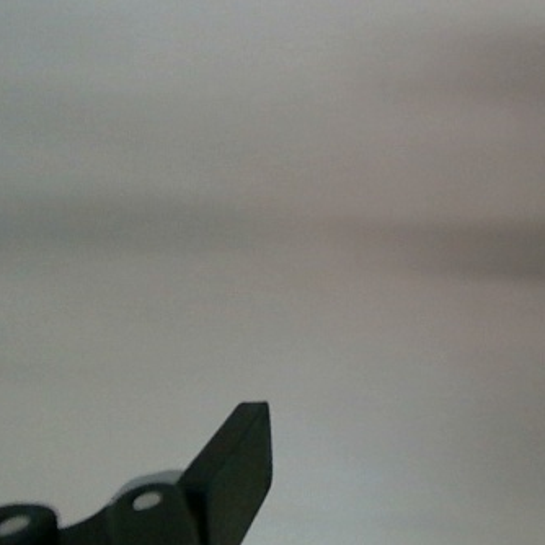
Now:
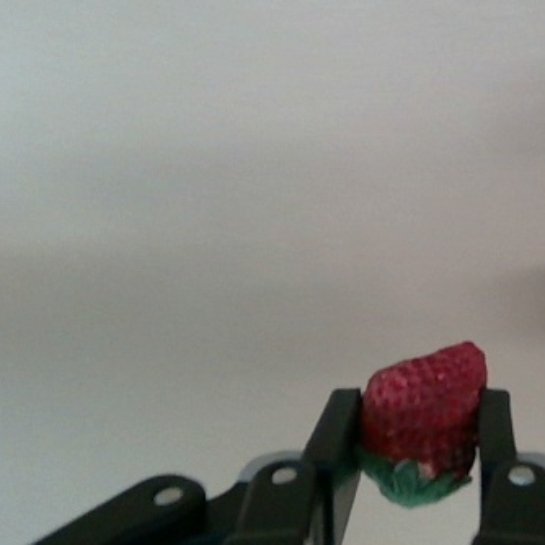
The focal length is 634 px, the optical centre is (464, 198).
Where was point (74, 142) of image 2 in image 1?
out of view
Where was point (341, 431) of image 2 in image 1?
on the gripper
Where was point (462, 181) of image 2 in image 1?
[211, 84]
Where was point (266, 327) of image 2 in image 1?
[9, 183]
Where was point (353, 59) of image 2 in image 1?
out of view
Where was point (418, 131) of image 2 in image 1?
[178, 35]
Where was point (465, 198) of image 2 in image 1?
[213, 98]
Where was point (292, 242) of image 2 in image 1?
[45, 109]
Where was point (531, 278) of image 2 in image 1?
[259, 172]
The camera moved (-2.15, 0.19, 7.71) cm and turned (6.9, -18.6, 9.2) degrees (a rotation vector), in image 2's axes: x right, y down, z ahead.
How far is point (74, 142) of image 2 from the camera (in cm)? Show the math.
Match in image 1: out of view, so can't triangulate
Depth ≈ 29.7 cm
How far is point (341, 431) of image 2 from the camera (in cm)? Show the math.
Match in image 1: it moves with the camera, so can't triangulate
Depth ≈ 13.7 cm
